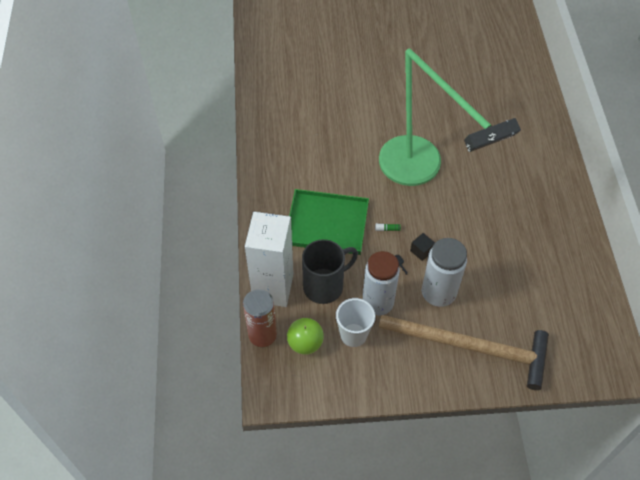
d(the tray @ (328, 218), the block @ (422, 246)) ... 0.20 m.
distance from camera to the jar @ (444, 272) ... 1.42 m.
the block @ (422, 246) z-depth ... 1.56 m.
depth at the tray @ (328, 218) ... 1.64 m.
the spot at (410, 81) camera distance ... 1.56 m.
